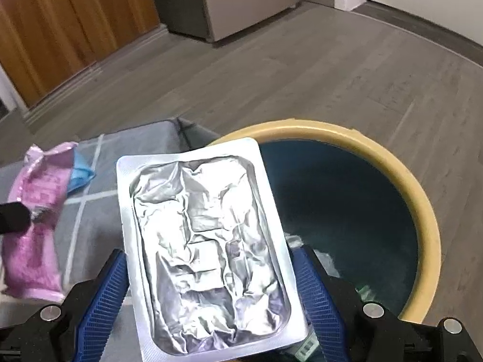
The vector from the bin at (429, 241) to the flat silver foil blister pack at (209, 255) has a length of eight inches.
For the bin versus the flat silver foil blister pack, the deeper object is the bin.
